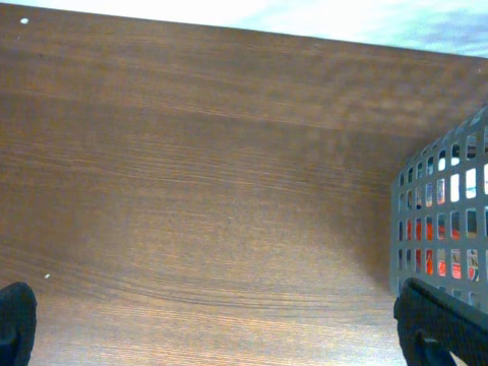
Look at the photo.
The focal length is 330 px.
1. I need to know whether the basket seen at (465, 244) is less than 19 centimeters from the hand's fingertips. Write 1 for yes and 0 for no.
0
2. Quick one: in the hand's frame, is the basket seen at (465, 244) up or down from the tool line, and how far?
down: 10.7 centimeters
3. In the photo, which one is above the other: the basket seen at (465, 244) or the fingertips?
the basket seen at (465, 244)
